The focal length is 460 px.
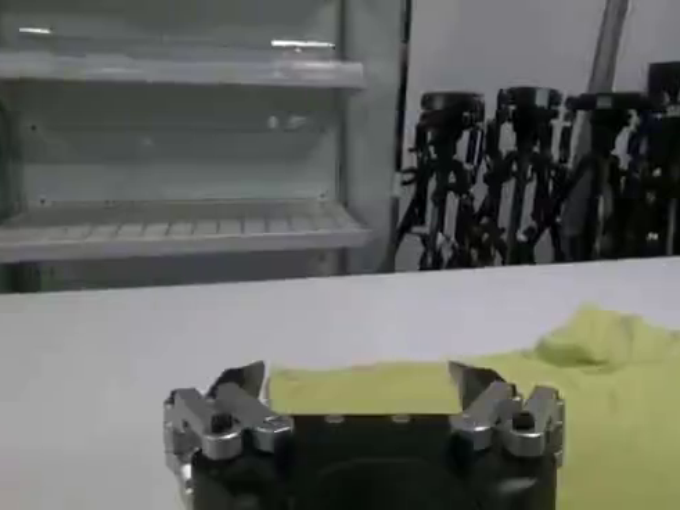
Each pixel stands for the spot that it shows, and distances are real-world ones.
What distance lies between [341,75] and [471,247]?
0.538 meters

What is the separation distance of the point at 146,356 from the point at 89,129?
3.419 ft

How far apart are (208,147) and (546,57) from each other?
1.292 metres

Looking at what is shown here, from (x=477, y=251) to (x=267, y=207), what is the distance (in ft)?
1.919

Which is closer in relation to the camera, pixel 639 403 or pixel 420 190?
pixel 639 403

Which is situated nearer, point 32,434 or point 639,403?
point 32,434

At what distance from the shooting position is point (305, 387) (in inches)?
14.75

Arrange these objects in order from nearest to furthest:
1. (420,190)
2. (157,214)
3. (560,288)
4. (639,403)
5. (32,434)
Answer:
(32,434) < (639,403) < (560,288) < (157,214) < (420,190)

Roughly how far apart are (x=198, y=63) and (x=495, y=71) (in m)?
1.173

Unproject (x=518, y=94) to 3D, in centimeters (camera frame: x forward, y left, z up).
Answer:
(126.6, -49.1, 43.9)

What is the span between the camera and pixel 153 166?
1.291 metres

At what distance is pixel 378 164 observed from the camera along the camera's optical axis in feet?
3.502

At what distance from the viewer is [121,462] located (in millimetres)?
299

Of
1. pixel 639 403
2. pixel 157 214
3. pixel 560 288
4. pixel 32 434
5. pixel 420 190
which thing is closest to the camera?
pixel 32 434

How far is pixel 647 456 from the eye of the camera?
31.6cm

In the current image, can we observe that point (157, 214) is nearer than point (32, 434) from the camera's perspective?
No

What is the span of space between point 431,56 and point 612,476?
5.094 feet

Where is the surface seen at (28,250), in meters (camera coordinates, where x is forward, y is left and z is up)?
(0.939, 0.653, 0.010)

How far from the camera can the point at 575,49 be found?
1.740 metres

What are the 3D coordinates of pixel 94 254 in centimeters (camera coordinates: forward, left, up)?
(96.9, 52.7, 0.2)

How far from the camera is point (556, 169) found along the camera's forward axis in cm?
153.3

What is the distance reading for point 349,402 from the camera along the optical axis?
0.360 meters

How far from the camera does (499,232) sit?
133.7 cm
